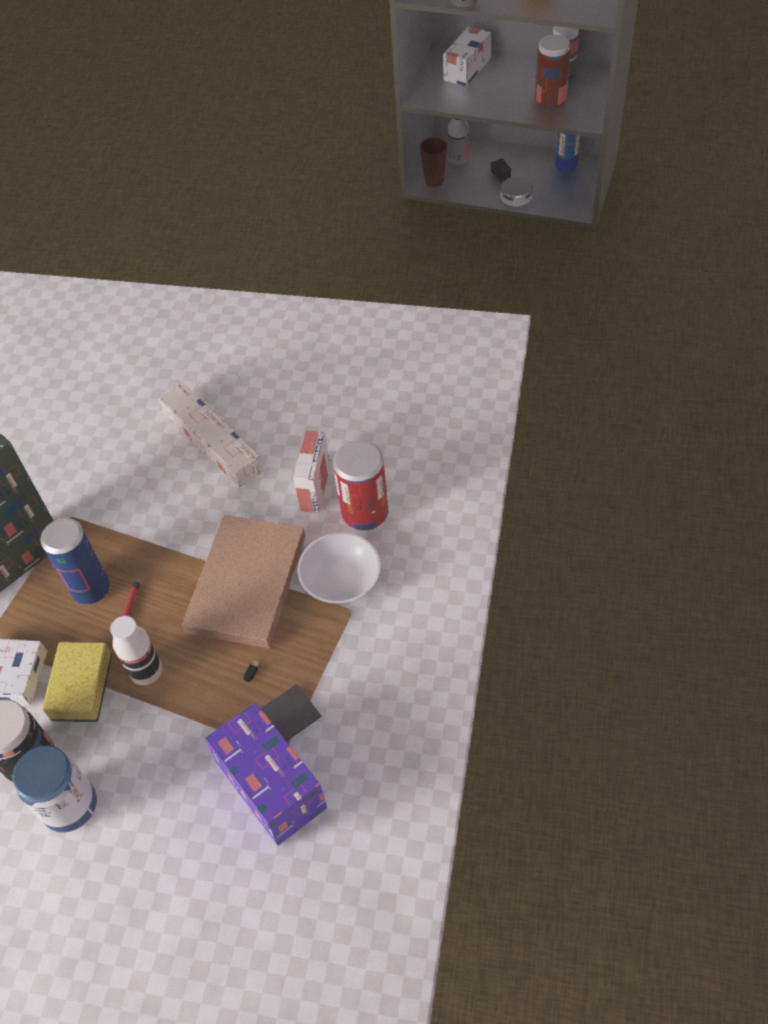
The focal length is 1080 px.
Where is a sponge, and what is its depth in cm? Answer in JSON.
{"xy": [77, 682], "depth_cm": 133.9}
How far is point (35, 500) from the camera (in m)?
1.41
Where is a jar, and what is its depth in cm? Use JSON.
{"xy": [54, 788], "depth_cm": 118.3}
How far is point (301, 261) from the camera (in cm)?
278.8
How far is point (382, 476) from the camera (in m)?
1.41
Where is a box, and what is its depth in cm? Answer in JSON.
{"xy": [211, 434], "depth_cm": 155.3}
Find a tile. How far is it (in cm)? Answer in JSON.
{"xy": [291, 712], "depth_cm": 132.9}
